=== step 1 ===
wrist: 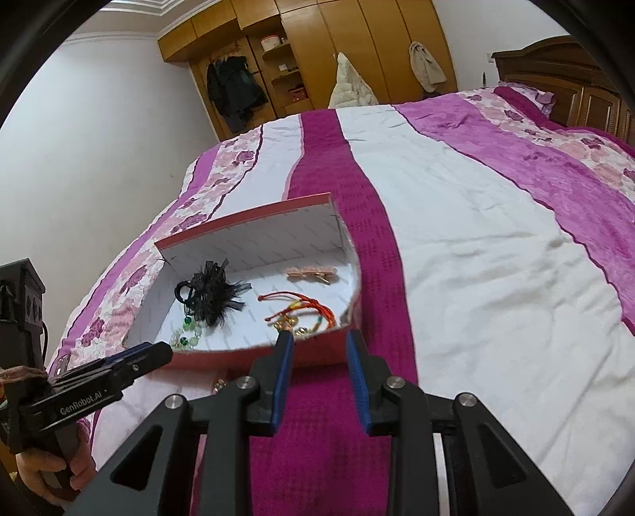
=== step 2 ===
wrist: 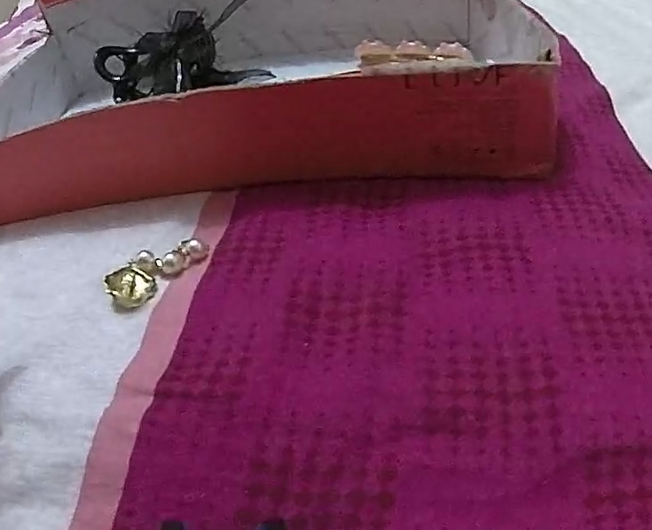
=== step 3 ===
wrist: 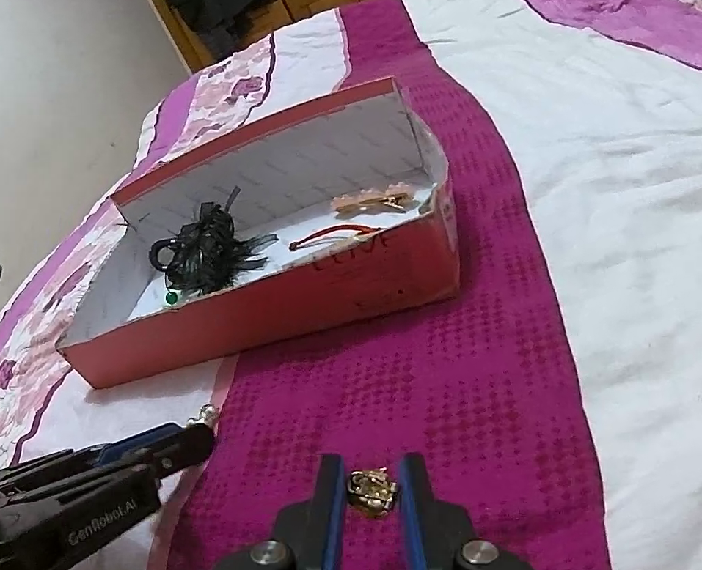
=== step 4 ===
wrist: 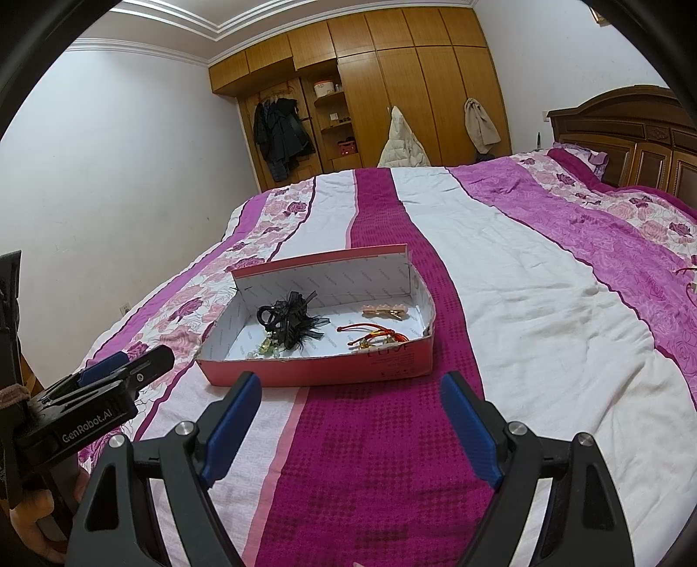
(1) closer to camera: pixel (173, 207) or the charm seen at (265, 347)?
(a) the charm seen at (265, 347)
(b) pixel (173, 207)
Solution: (a)
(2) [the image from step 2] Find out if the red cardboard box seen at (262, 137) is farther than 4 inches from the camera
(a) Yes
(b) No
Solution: (a)
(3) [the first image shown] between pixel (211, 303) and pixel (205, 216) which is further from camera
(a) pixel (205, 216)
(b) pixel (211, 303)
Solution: (a)
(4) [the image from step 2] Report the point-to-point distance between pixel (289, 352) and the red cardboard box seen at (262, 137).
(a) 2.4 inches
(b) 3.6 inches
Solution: (b)
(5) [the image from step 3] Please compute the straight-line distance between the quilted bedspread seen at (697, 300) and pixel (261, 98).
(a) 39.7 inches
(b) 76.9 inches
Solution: (a)
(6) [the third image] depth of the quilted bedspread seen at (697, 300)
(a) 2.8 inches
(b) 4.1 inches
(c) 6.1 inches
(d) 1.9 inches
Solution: (c)
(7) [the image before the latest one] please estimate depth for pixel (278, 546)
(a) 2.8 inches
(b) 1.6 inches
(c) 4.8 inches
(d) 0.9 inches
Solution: (a)
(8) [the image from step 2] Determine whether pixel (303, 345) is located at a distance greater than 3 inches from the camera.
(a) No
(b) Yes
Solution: (b)
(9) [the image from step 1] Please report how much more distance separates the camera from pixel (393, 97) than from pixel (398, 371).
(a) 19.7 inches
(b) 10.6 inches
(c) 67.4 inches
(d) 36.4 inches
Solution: (c)
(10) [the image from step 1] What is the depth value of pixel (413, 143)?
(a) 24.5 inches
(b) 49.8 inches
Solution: (a)
